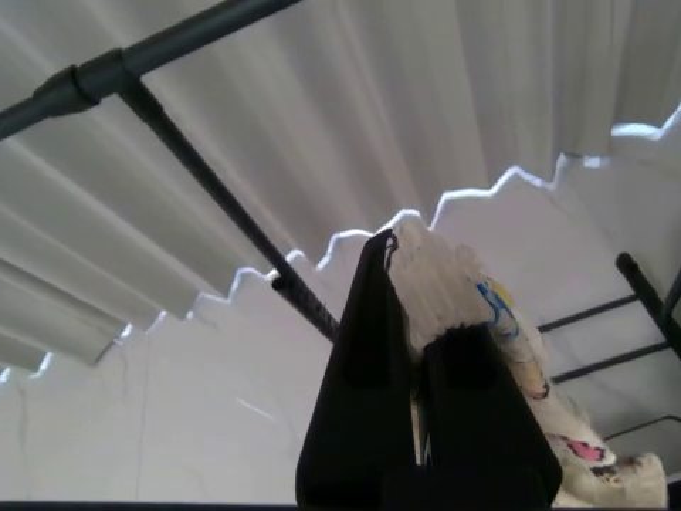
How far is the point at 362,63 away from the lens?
3.595ft

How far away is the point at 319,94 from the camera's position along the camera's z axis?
3.768 ft

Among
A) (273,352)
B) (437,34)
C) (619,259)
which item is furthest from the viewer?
(273,352)

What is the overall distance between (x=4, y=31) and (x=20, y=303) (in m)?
0.925

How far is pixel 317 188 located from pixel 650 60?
98.9 centimetres

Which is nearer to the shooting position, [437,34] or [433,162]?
[437,34]

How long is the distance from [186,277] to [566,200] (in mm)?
1284

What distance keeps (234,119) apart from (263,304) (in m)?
0.692

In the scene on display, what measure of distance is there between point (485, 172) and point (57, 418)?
5.683ft

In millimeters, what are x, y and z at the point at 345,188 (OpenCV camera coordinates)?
(18, -209, 1437)

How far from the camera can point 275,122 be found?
3.913ft

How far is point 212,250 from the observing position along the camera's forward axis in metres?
1.574

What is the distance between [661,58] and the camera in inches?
47.19

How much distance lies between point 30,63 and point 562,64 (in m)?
1.225

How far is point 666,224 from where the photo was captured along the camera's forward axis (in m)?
1.265

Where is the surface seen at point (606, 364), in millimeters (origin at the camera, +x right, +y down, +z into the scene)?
(680, 278, 1136)

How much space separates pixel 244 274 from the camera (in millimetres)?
1706

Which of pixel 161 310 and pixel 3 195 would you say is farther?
pixel 161 310

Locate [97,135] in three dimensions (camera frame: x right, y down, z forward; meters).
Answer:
(-0.583, -0.288, 1.125)

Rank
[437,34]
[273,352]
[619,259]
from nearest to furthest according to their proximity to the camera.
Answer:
[437,34] → [619,259] → [273,352]

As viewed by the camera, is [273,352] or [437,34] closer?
[437,34]

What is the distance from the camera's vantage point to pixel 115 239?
1.392 m

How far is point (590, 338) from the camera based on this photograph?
3.882ft
